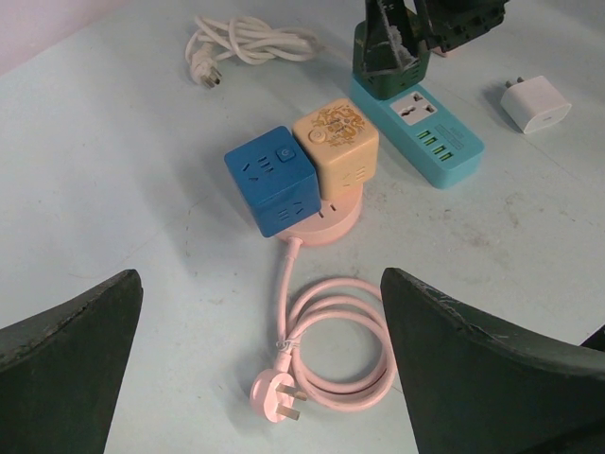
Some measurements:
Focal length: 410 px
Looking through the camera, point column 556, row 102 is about 0.400 m away.
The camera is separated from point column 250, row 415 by 0.323 m.
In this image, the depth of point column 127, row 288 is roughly 0.129 m.
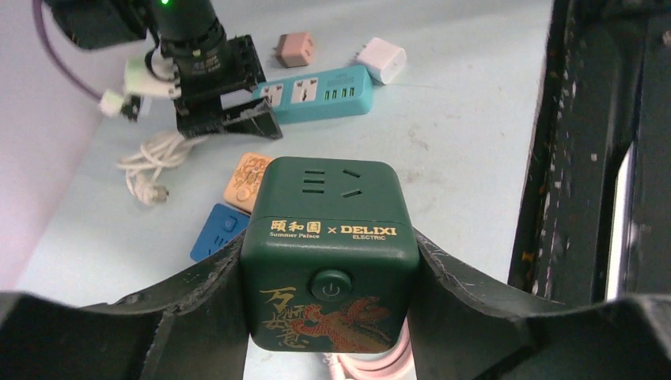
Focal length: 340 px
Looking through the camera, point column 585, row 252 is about 0.278 m away.
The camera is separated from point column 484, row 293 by 0.074 m.
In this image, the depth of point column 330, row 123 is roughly 0.424 m.
